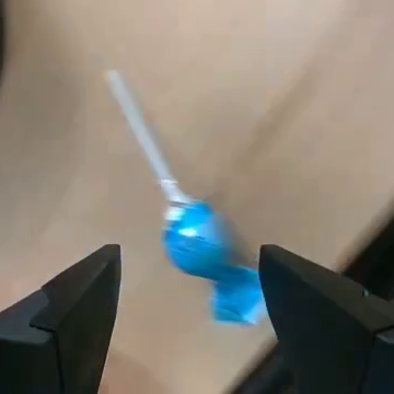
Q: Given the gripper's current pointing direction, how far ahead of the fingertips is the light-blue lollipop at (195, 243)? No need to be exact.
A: About 1 centimetre
